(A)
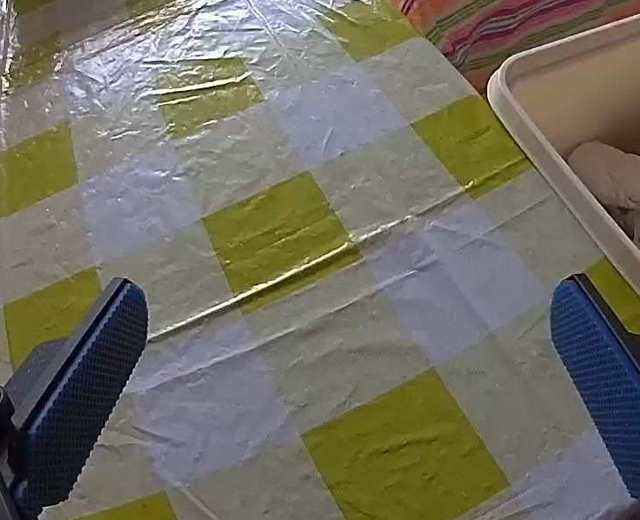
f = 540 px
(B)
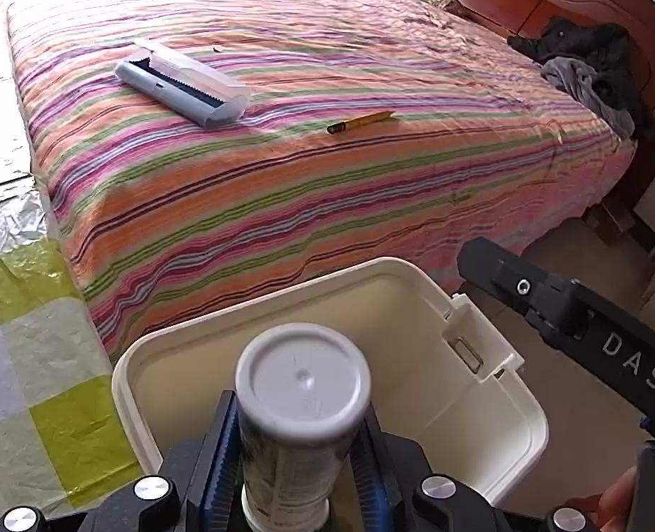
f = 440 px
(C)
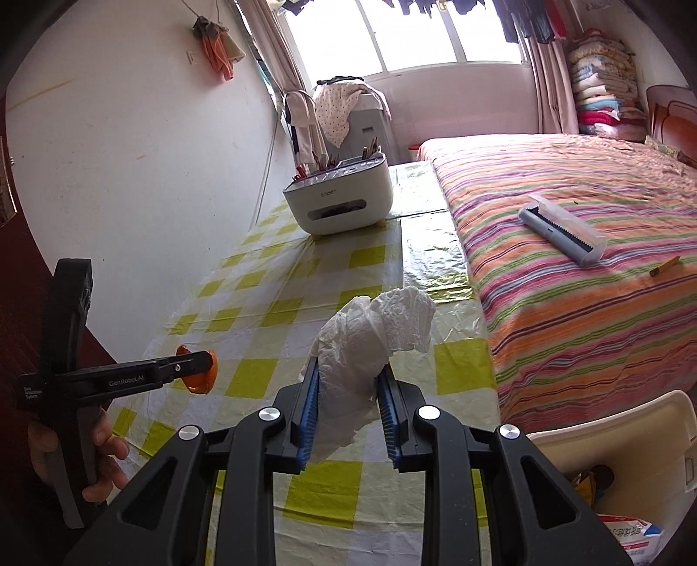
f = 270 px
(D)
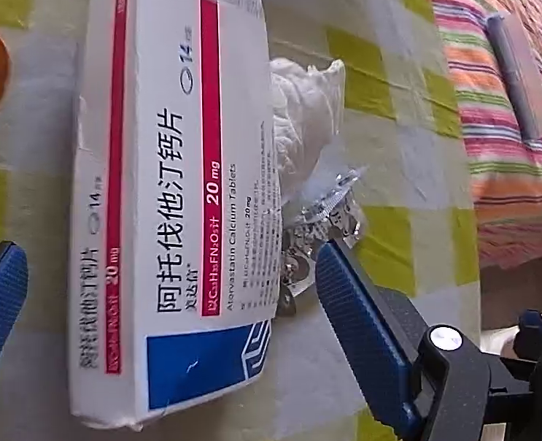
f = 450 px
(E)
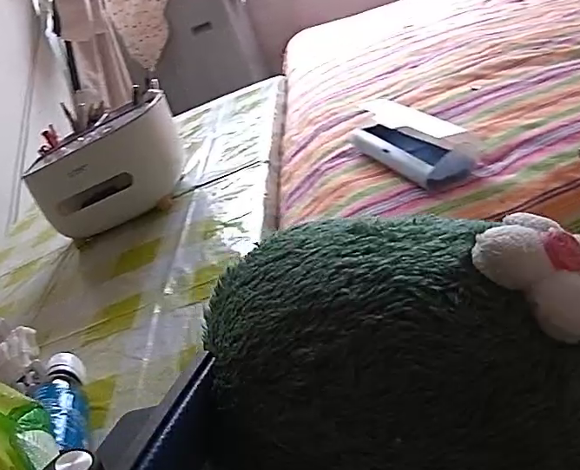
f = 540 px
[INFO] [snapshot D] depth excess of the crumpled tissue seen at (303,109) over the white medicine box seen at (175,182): 58 millimetres
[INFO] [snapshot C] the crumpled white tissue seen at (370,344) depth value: 103 millimetres
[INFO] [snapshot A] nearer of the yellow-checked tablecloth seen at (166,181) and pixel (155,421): pixel (155,421)
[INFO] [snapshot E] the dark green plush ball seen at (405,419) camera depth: 83 millimetres
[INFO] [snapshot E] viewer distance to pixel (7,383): 388 millimetres
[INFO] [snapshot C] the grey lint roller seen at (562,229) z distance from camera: 275 millimetres
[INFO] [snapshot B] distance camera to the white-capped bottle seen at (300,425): 84 millimetres
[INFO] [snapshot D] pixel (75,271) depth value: 105 millimetres
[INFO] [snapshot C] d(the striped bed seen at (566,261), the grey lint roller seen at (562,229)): 58 millimetres
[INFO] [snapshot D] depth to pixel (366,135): 262 millimetres
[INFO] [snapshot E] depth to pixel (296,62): 1213 millimetres
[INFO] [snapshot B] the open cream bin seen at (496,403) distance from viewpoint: 271 millimetres
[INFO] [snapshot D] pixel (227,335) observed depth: 131 millimetres
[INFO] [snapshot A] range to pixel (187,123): 287 millimetres
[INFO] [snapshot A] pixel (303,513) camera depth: 185 millimetres
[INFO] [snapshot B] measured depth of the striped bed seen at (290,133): 409 millimetres
